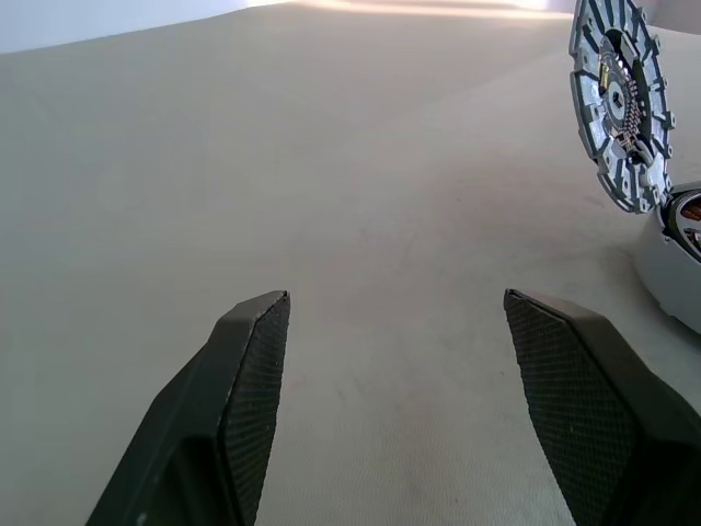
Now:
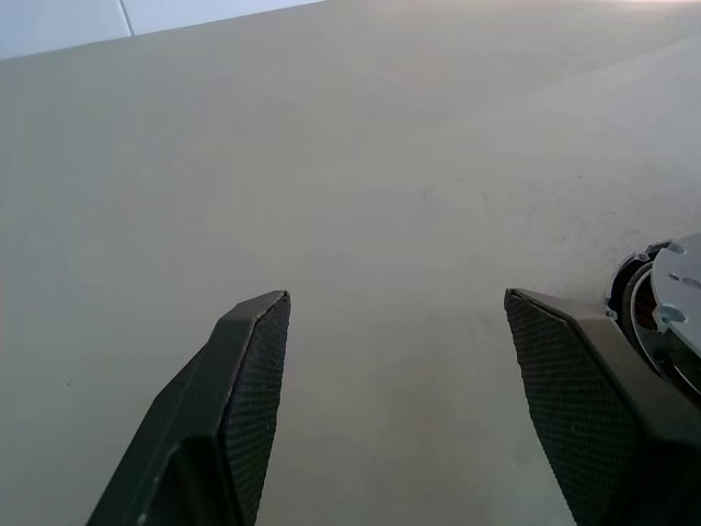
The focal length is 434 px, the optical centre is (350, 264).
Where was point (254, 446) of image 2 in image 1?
on the gripper
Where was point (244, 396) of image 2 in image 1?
on the gripper
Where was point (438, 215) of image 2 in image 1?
[316, 239]
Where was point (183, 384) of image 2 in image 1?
on the gripper
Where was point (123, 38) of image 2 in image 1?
out of view
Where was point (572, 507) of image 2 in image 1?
on the gripper
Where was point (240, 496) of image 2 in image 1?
on the gripper
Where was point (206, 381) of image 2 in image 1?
on the gripper
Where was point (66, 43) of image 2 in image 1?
out of view
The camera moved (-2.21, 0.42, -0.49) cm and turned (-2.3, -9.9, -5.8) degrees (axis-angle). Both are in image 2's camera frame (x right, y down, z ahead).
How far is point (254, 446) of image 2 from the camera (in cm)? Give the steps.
In image 1: it moves with the camera, so can't triangulate
Depth by eye ≈ 7.0 cm
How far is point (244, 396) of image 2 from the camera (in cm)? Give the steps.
In image 1: it moves with the camera, so can't triangulate
Depth by eye ≈ 6.7 cm
